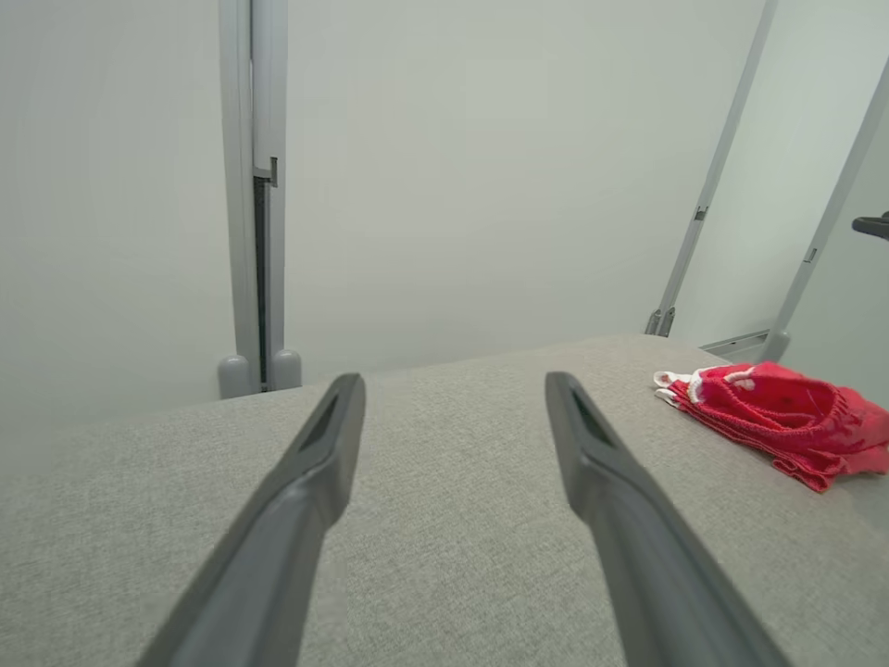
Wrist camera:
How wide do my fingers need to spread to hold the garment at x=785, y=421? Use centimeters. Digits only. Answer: 7.0
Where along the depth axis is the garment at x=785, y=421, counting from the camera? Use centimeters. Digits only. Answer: 35.5
